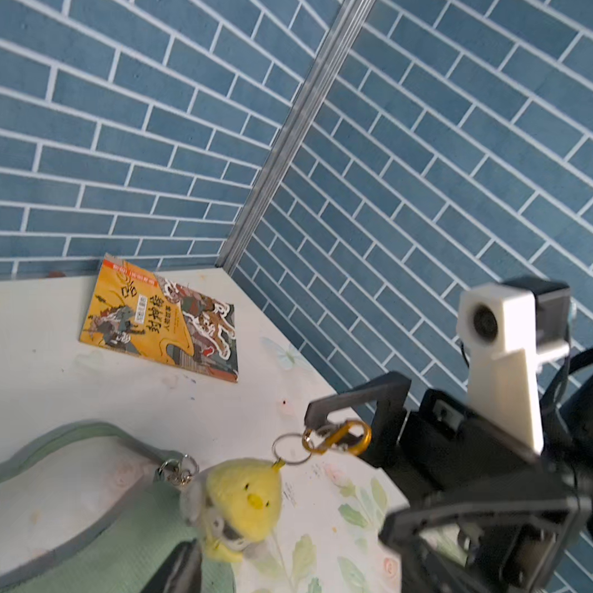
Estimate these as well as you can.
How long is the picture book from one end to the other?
approx. 22.4 cm
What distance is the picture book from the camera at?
approx. 56.5 cm
